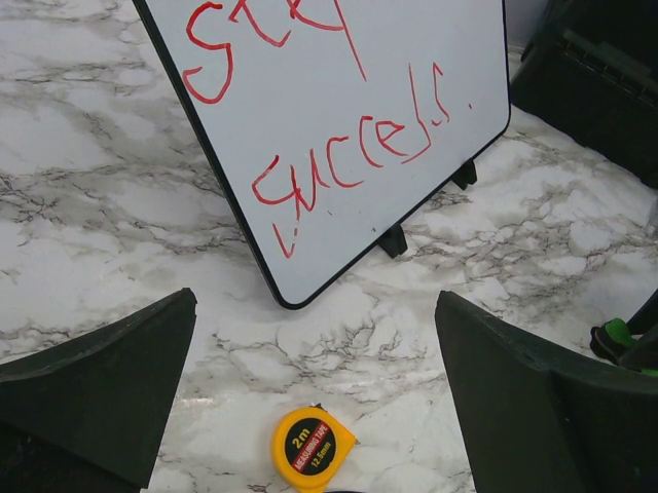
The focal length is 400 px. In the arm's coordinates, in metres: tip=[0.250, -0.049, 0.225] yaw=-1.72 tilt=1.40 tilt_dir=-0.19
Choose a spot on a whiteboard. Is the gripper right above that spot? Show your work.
Whiteboard: pixel (334, 110)
Going straight down, the gripper lands at: (257, 399)
Error right in the image ~ 0.032 m
Error up in the image ~ 0.207 m
Image right, in the arm's axes = (cos(yaw), sin(yaw)) = (cos(-1.72), sin(-1.72)) = (-0.149, -0.989)
Image up, in the arm's axes = (-sin(yaw), cos(yaw)) = (0.989, -0.149)
Move = error right * image right + error up * image up = 0.032 * (-0.149, -0.989) + 0.207 * (0.989, -0.149) = (0.200, -0.062) m
New position = tip + move = (0.250, -0.049) + (0.200, -0.062) = (0.450, -0.111) m
Distance to move = sqrt(0.200**2 + (-0.062)**2) = 0.209 m
Lined up (within 0.02 m)? 0.209 >= 0.02, so no
